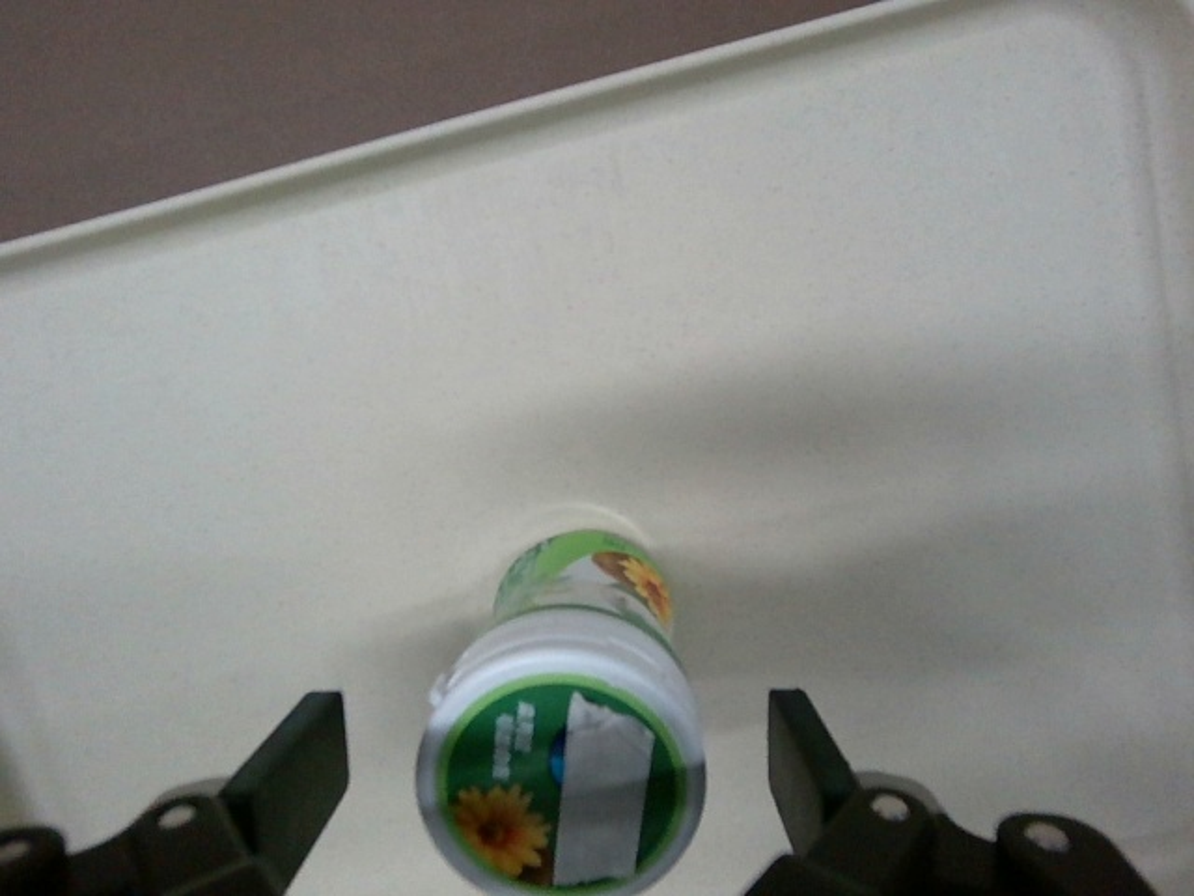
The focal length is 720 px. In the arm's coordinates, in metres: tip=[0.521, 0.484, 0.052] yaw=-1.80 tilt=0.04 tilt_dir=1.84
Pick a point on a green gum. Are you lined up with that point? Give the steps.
Green gum: pixel (564, 756)
Going straight down, the gripper lands at: (560, 696)
Error right in the picture: about 0.003 m
Error up in the picture: about 0.001 m
Picture right, in the arm's axes = (cos(yaw), sin(yaw)) = (cos(-1.80), sin(-1.80)) = (-0.227, -0.974)
Picture up, in the arm's axes = (-sin(yaw), cos(yaw)) = (0.974, -0.227)
Move = error right * picture right + error up * picture up = 0.003 * (-0.227, -0.974) + 0.001 * (0.974, -0.227) = (0.000, -0.003) m
New position = tip + move = (0.521, 0.484) + (0.000, -0.003) = (0.521, 0.481) m
Length of the move = sqrt(0.000^2 + (-0.003)^2) = 0.003 m
Lined up (within 0.02 m)? 0.003 < 0.02, so yes
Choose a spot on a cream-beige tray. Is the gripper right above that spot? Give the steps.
Cream-beige tray: pixel (898, 372)
Going straight down, the gripper lands at: (560, 696)
Error right in the picture: about 0.091 m
Error up in the picture: about 0.065 m
Picture right, in the arm's axes = (cos(yaw), sin(yaw)) = (cos(-1.80), sin(-1.80)) = (-0.227, -0.974)
Picture up, in the arm's axes = (-sin(yaw), cos(yaw)) = (0.974, -0.227)
Move = error right * picture right + error up * picture up = 0.091 * (-0.227, -0.974) + 0.065 * (0.974, -0.227) = (0.043, -0.103) m
New position = tip + move = (0.521, 0.484) + (0.043, -0.103) = (0.564, 0.381) m
Length of the move = sqrt(0.043^2 + (-0.103)^2) = 0.112 m
Lined up (within 0.02 m)? 0.112 >= 0.02, so no
